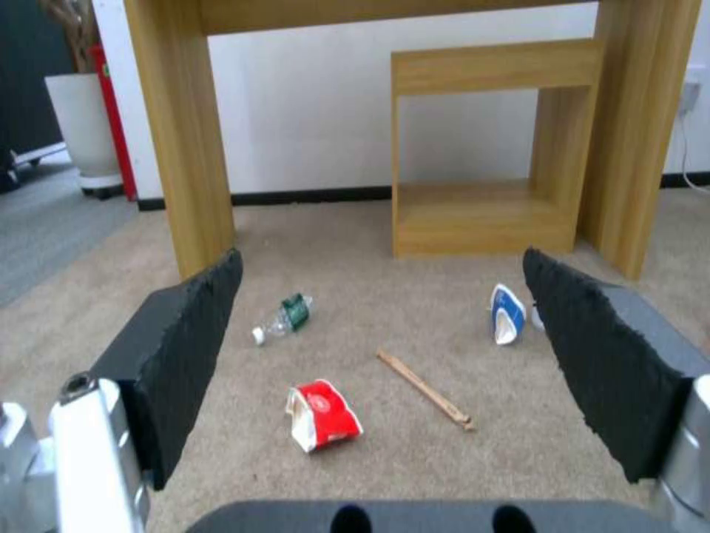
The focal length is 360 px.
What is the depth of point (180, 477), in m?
0.624
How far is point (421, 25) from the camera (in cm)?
144.6
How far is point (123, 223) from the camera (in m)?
1.618
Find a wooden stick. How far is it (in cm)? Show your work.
Location: (462, 419)
Edge pixels: (378, 351), (473, 428)
Span in pixels = sqrt((473 - 378)**2 + (428 - 351)**2) = 122 px
Real span ~ 24.8 cm
Distance = focal length * real span / span in pixels = 360 * 24.8 / 122 = 73.2 cm
